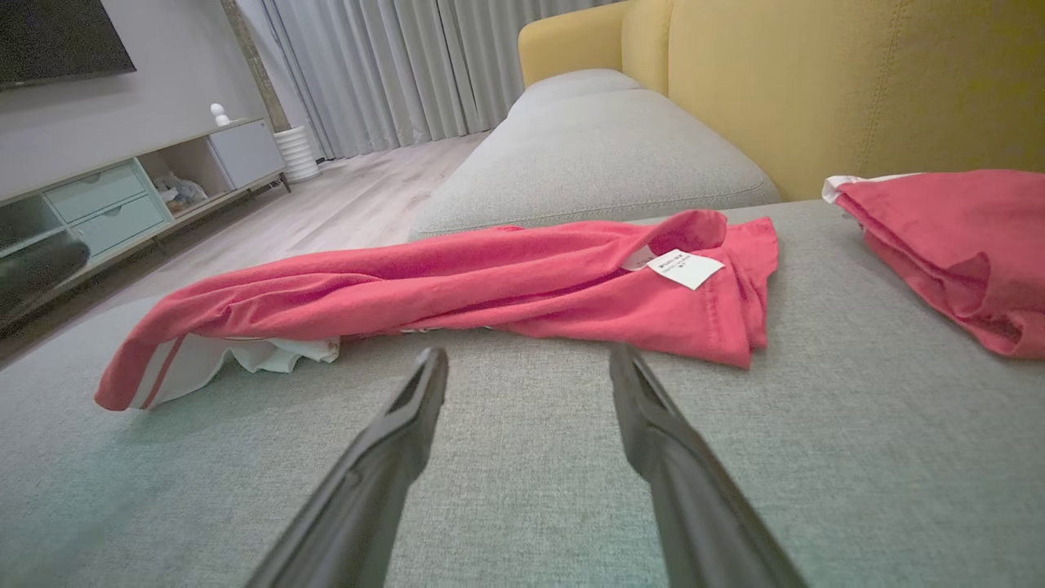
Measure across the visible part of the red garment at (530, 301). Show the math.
Real size ≈ 36.7 cm
Opposite edges: (135, 328), (765, 286)
Size in the image = √((765 − 135)² + (328 − 286)²) = 631 px
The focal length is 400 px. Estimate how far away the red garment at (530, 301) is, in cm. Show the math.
Distance = focal length × real size / size in the image = 400 × 36.7 / 631 = 23.3 cm
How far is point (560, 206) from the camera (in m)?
0.567
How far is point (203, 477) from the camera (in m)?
0.202
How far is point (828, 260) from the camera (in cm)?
26.7
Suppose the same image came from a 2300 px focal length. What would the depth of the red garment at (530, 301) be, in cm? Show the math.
Distance = focal length × real size / size in the image = 2300 × 36.7 / 631 = 133.8 cm
